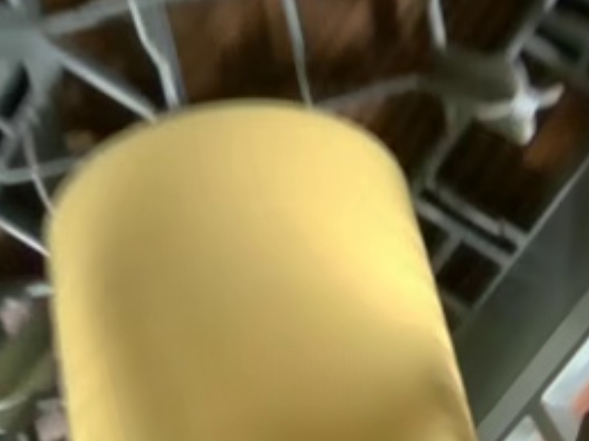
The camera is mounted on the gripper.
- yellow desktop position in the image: not in view
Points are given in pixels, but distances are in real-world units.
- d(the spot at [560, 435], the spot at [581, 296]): 3 centimeters
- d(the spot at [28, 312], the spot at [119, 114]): 7 centimeters
